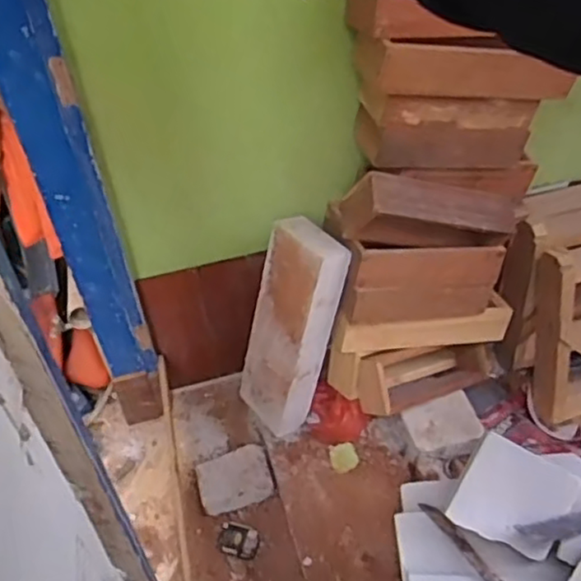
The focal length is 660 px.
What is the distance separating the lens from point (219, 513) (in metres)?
1.814

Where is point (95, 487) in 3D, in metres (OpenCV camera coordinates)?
(-0.235, 0.237, 0.795)

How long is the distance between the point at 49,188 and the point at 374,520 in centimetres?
114.8

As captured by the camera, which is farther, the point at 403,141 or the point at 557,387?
the point at 557,387

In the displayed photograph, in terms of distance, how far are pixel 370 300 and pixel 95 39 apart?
89.5 cm

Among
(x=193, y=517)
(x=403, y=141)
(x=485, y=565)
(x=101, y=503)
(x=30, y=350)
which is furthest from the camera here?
(x=193, y=517)

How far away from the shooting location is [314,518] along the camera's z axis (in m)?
1.742

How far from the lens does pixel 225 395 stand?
218.0 centimetres

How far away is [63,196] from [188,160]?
0.412 m

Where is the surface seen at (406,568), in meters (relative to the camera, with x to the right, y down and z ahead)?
(0.231, 0.551, 1.314)

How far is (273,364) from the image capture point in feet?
6.054

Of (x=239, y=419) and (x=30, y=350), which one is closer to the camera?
(x=30, y=350)

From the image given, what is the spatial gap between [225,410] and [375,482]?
0.584 m

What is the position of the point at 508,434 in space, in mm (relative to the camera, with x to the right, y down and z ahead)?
(639, 420, 1936)

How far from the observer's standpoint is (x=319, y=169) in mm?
1853

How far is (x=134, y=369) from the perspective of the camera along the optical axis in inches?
76.87

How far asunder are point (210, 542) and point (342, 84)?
1.249 metres

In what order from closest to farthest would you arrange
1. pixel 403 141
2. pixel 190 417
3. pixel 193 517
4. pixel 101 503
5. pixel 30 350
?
pixel 30 350, pixel 101 503, pixel 403 141, pixel 193 517, pixel 190 417

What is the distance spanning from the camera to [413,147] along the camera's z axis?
158.4 centimetres

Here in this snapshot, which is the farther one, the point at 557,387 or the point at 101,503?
the point at 557,387

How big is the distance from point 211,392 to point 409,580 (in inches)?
40.80

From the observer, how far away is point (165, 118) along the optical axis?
1.688 meters

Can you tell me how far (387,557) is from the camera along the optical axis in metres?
1.657
